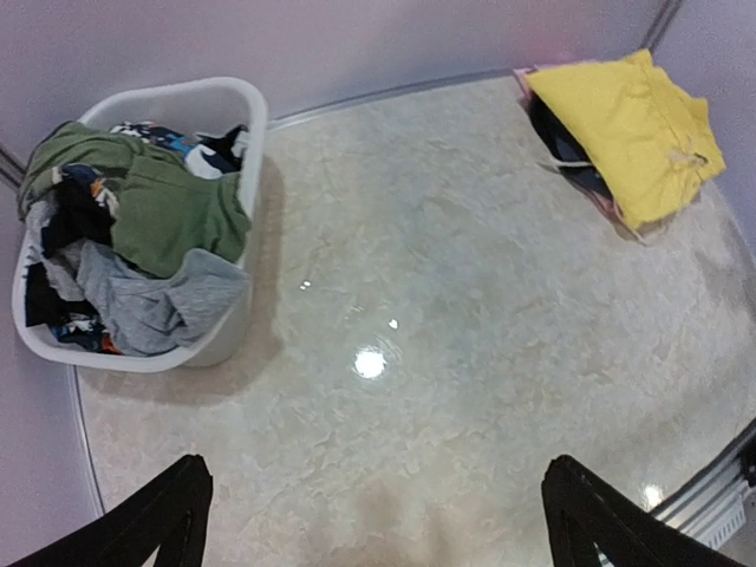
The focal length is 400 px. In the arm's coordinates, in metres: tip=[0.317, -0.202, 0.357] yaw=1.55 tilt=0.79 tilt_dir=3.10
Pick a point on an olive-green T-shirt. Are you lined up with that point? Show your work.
Olive-green T-shirt: at (167, 213)
Going straight down, the gripper lands at: (369, 437)
Gap right in the image ≈ -0.200 m
Gap up in the image ≈ 0.202 m
Image right, in the arm's axes = (cos(yaw), sin(yaw)) = (cos(1.55), sin(1.55)) = (0.021, 1.000)
Image up, in the arm's axes = (-sin(yaw), cos(yaw)) = (-1.000, 0.021)
Move = gap right * image right + gap up * image up = -0.200 * (0.021, 1.000) + 0.202 * (-1.000, 0.021) = (-0.206, -0.196) m
New position = tip + move = (0.317, -0.202) + (-0.206, -0.196) = (0.111, -0.398) m
Distance to move = sqrt((-0.206)^2 + (-0.196)^2) = 0.284 m
Lined up (within 0.02 m)? 0.284 >= 0.02, so no
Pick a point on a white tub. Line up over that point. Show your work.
White tub: at (254, 142)
Going straight down, the gripper lands at: (369, 437)
Gap right in the image ≈ -0.119 m
Gap up in the image ≈ 0.280 m
Image right, in the arm's axes = (cos(yaw), sin(yaw)) = (cos(1.55), sin(1.55)) = (0.021, 1.000)
Image up, in the arm's axes = (-sin(yaw), cos(yaw)) = (-1.000, 0.021)
Move = gap right * image right + gap up * image up = -0.119 * (0.021, 1.000) + 0.280 * (-1.000, 0.021) = (-0.282, -0.113) m
New position = tip + move = (0.317, -0.202) + (-0.282, -0.113) = (0.035, -0.315) m
Distance to move = sqrt((-0.282)^2 + (-0.113)^2) = 0.304 m
Lined up to begin with (within 0.02 m)? 0.304 >= 0.02, so no
